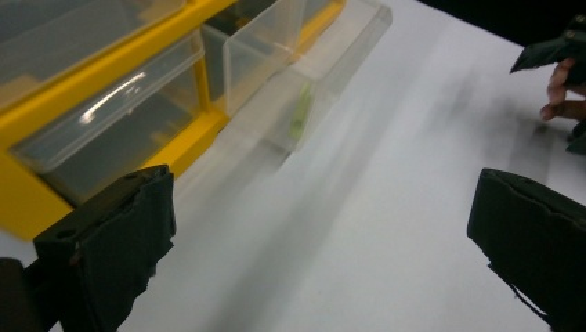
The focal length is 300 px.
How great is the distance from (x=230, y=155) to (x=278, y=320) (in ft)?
0.45

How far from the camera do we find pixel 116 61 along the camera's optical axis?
14.6 cm

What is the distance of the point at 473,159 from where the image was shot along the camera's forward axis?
0.30 metres

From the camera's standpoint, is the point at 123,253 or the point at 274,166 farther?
the point at 274,166

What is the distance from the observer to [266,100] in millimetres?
214

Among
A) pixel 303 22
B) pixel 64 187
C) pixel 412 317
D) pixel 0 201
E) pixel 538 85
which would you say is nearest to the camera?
pixel 0 201

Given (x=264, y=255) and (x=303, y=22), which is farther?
(x=303, y=22)

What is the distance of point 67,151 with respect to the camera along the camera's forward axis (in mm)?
141

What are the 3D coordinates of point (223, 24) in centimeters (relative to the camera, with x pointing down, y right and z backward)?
(-9.8, -4.8, -20.6)

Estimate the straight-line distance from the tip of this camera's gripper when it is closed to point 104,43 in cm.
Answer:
12.1

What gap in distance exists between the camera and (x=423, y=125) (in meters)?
0.32

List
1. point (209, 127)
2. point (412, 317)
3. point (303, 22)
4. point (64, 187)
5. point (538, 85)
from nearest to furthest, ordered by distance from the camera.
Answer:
1. point (64, 187)
2. point (412, 317)
3. point (209, 127)
4. point (303, 22)
5. point (538, 85)

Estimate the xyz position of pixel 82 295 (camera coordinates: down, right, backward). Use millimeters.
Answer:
(24, -40, -56)

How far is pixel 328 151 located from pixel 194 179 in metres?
0.12

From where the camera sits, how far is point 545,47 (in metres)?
0.26

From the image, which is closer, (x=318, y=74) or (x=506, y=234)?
(x=506, y=234)

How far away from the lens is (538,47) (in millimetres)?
257

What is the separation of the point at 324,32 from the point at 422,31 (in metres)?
0.20

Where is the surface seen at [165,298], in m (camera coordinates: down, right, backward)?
(0.088, -0.085, -0.199)

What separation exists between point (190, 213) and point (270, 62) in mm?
129

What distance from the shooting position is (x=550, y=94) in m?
0.30

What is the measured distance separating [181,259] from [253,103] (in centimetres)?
12.4

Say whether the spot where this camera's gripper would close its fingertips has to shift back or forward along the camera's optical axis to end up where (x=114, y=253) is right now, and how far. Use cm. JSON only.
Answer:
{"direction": "back", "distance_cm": 5.1}

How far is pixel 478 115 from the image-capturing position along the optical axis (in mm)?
338

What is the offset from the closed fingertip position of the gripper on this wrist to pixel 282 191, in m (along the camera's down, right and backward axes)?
(0.014, -0.018, -0.141)

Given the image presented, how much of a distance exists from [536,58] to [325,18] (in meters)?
0.19

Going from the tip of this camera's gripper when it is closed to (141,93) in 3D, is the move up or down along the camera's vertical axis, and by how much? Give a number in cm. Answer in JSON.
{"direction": "up", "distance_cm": 4.8}
